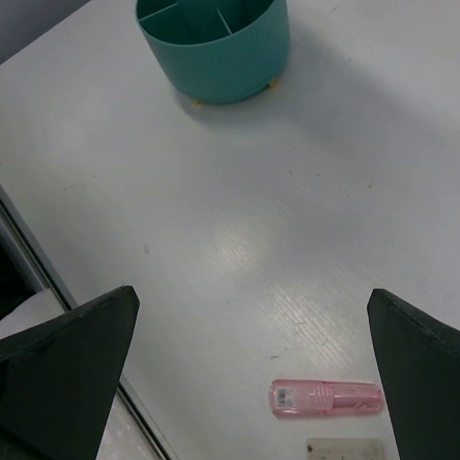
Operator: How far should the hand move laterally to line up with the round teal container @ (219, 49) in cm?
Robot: 3.9 centimeters left.
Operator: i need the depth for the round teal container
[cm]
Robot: I'd estimate 36.9 centimeters.
